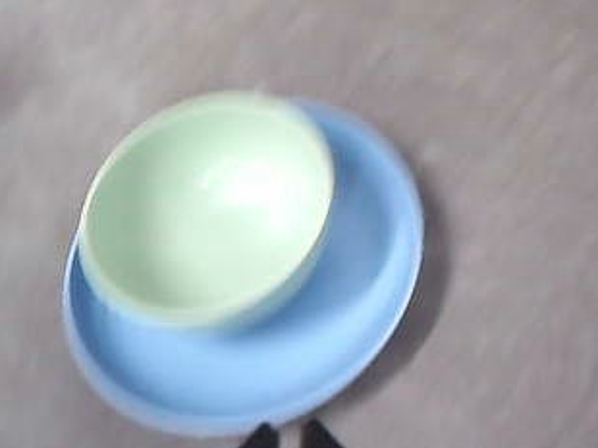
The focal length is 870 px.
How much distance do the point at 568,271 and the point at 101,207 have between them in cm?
24.7

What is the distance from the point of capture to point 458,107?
1.705 ft

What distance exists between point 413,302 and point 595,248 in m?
0.097

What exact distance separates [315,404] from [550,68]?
24.7 centimetres

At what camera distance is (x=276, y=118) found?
46.9 centimetres

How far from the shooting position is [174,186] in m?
0.495

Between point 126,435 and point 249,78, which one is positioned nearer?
point 126,435

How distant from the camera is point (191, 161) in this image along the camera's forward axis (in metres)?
0.495

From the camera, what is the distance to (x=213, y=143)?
493 millimetres

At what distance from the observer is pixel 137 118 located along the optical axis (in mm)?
571

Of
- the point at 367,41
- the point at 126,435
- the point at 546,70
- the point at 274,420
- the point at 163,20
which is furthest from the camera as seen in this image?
the point at 163,20

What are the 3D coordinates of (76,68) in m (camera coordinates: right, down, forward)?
(-0.156, -0.109, 0.609)

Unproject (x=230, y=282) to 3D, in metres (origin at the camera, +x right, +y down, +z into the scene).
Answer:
(-0.037, 0.032, 0.471)

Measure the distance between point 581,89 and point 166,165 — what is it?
0.793 ft

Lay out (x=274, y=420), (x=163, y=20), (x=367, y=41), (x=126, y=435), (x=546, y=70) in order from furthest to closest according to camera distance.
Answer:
(x=163, y=20) → (x=367, y=41) → (x=546, y=70) → (x=126, y=435) → (x=274, y=420)

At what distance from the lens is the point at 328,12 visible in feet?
1.921

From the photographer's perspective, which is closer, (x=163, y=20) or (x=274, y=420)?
(x=274, y=420)

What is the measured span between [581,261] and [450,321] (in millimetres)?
74

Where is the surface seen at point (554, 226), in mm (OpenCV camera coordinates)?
(135, 2, 462)

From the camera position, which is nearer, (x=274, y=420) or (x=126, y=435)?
(x=274, y=420)

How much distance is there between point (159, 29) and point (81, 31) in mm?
60

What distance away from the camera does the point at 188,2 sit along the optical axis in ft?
2.036

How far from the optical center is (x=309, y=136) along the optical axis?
17.93 inches
